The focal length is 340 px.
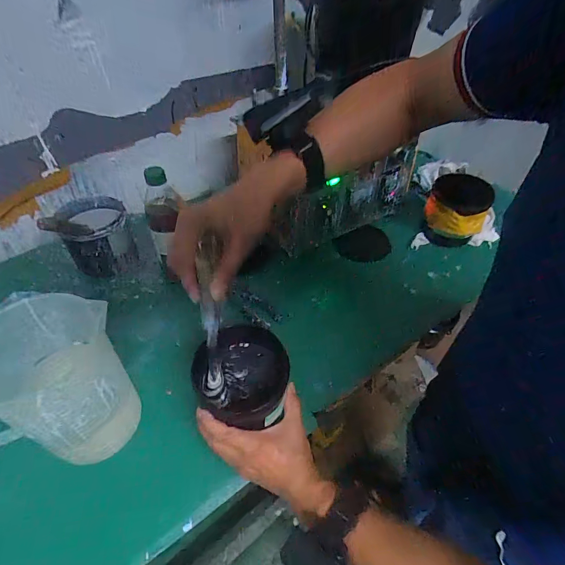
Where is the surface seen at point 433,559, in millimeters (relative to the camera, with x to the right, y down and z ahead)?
(135, 249, 309)

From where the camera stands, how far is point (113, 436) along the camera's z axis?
43.4 centimetres

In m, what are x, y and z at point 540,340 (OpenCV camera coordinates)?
(0.412, 0.093, 0.551)

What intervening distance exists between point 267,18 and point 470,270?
72.5cm

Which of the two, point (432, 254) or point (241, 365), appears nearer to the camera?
point (241, 365)

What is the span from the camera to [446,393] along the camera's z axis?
1.955ft

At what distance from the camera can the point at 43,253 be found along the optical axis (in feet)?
2.425

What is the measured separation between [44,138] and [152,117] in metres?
0.218

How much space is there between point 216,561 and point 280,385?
71.4cm

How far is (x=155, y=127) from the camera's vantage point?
2.573ft

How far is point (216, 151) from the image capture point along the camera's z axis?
2.961 ft

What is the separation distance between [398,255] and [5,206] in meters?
0.835

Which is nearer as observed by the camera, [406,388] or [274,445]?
[274,445]

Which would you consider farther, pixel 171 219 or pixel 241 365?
pixel 171 219

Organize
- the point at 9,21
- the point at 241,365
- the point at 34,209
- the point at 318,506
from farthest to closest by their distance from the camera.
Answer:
the point at 34,209
the point at 9,21
the point at 241,365
the point at 318,506

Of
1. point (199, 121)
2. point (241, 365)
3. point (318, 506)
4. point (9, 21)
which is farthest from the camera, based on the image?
point (199, 121)

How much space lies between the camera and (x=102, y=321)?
39.8 centimetres

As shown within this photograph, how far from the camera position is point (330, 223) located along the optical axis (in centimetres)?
73.9

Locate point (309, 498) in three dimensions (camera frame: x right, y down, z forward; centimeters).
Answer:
(3.1, 24.0, 38.4)

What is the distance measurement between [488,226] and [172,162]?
2.588ft

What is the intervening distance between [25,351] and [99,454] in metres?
0.157

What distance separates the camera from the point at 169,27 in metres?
0.866

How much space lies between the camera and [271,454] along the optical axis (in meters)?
0.407
